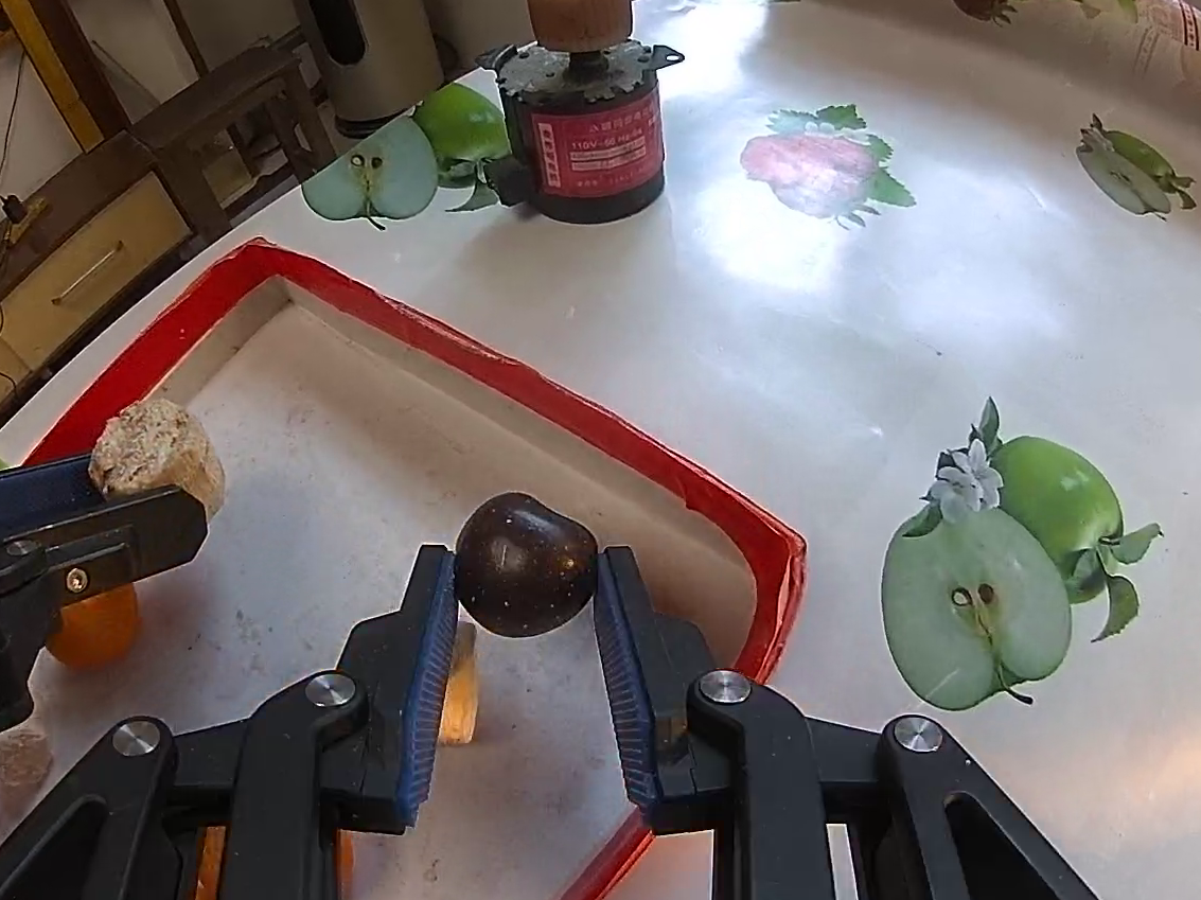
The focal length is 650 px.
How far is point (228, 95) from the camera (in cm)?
117.5
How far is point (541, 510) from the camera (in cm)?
12.2
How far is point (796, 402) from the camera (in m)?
0.18
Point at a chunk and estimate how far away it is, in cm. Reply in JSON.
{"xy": [147, 458], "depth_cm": 14.4}
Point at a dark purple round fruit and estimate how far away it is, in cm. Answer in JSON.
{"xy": [526, 564], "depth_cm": 11.4}
